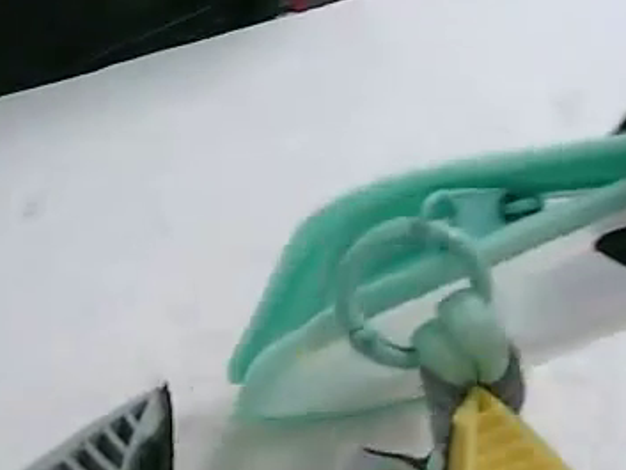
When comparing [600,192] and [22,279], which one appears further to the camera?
[22,279]

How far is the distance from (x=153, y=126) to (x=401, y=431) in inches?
9.20

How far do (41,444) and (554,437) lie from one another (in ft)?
0.63

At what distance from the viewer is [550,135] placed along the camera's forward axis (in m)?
0.44

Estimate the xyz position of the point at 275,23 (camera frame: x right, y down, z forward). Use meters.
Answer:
(-0.025, -0.140, 0.534)

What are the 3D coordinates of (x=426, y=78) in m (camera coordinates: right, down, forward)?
(0.066, -0.092, 0.485)

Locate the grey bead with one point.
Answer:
[469, 383]

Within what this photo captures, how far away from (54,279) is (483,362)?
0.854 ft

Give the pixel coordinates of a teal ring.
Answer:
(398, 284)

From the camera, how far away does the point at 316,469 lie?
29.3 cm

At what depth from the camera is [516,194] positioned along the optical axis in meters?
0.18

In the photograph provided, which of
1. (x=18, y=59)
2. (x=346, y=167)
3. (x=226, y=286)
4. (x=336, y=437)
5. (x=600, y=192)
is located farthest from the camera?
(x=18, y=59)

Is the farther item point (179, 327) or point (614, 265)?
point (179, 327)

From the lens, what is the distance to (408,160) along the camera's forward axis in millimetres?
428

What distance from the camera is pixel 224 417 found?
30.8cm

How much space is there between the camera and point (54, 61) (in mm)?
657

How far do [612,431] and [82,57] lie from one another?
524 mm

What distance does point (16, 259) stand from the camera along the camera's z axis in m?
0.37

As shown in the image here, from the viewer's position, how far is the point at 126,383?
0.32 m
